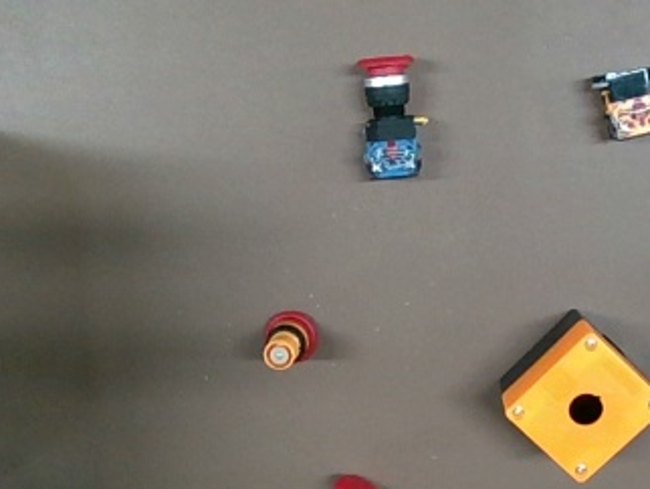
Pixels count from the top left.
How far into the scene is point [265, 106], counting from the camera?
About 54.1 centimeters.
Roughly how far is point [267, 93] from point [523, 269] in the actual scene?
About 21.3 centimeters, straight-line.
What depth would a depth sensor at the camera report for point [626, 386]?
It's about 47.6 centimeters away.
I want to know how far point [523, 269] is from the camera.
53.4 centimeters or so.
